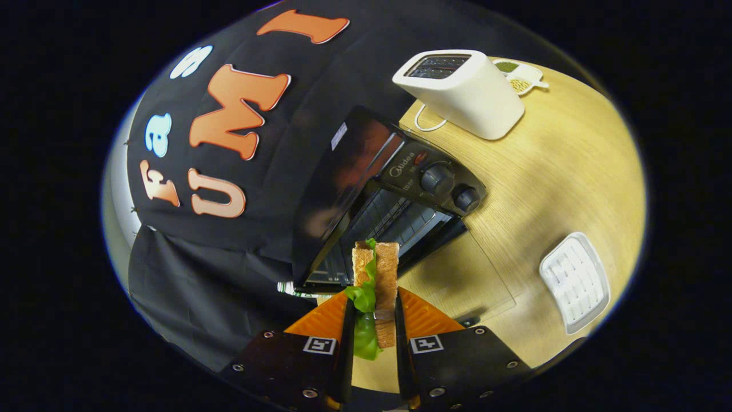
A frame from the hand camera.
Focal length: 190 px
Query: Give the pixel coordinates of a white toaster.
Result: x=466, y=91
